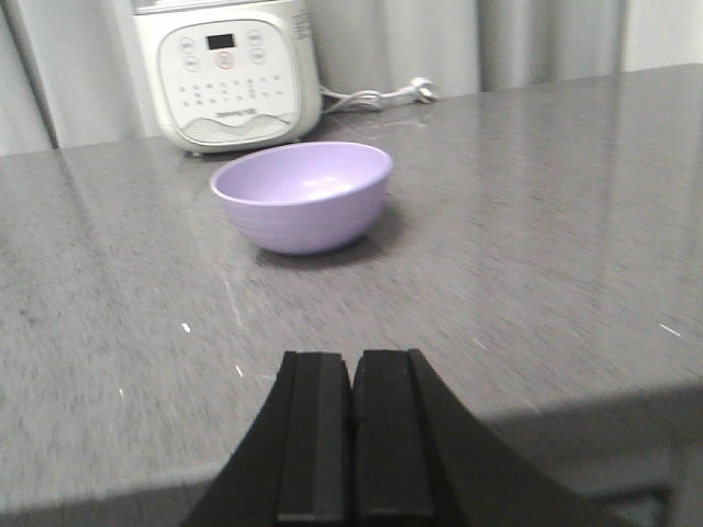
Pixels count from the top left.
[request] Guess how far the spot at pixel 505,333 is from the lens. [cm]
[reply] around 29 cm
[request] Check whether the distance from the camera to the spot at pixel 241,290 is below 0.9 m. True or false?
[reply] true
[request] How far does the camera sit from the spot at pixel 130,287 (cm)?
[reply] around 39 cm
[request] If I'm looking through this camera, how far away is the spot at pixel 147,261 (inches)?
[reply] around 17 in
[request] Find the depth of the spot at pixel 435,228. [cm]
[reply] around 42 cm
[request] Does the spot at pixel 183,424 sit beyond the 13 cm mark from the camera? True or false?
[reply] true
